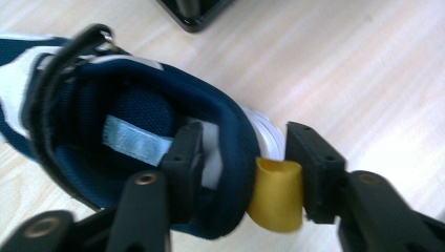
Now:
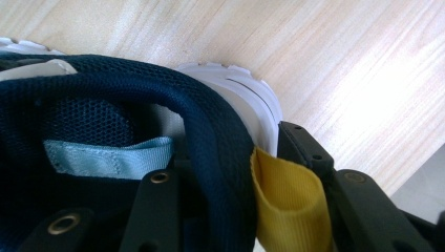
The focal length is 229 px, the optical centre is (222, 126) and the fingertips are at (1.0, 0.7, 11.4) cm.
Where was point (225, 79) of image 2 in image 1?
[251, 116]
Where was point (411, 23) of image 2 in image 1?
[409, 86]
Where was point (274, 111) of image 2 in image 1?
[280, 147]
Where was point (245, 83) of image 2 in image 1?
[264, 123]
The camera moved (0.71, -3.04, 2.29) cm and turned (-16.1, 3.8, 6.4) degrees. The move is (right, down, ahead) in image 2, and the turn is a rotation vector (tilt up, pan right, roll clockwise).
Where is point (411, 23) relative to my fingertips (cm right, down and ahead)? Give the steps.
Same point in image 1: (409, 86)
Lens distortion: small
With the camera's turn undone = (409, 86) rotated by (16.1, -3.8, -6.4) degrees = (393, -3)
Parallax in y = -3 - 23 = -26 px
Pixels from centre = -3 - 126 = -129 px
Depth = (focal length · move down - pixels from centre · move ahead) / parallax = (229 · (-3.04) - (-129) · 2.29) / (-26) = (-696.16 - (-295.41)) / (-26) = -400.75 / (-26) = 15.4 cm
Right of the camera ≈ 12.9 cm
Down from the camera ≈ -7.0 cm
Offset = (right, down, depth) - fingertips = (12.9, -7.0, 15.4) - (1.0, 0.7, 11.4) = (11.9, -7.7, 4.0) cm
Between the fingers? no
